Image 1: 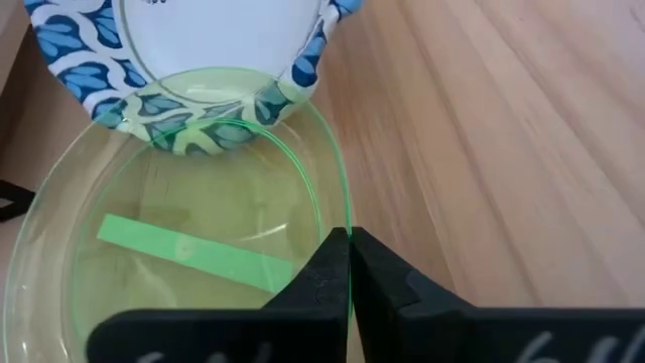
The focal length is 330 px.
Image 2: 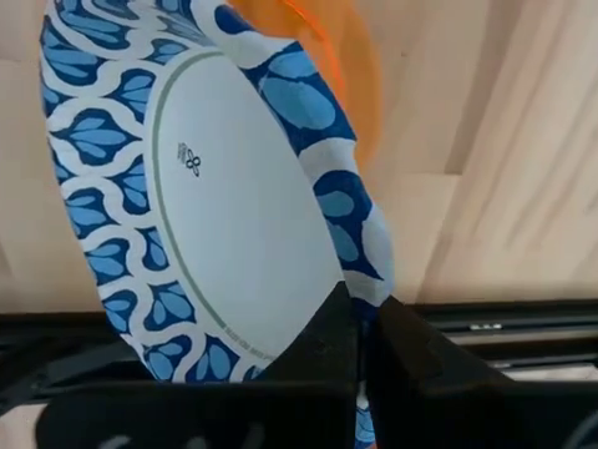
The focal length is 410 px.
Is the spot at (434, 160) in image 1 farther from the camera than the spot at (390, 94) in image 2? no
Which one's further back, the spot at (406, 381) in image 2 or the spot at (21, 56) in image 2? the spot at (21, 56) in image 2
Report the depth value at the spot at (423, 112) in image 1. 15.0 centimetres
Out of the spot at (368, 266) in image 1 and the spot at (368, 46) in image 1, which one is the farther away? the spot at (368, 46) in image 1
